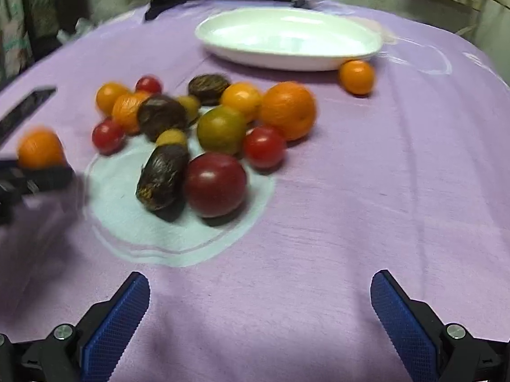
Suppose the small yellow fruit @ (173,134) gets nudged to the right in the picture; would it end up more centred? Answer: Yes
If this photo were printed on thin paper, held up to a light and viewed from the back, on which side would the small yellow fruit @ (173,134) be: left or right? Answer: Right
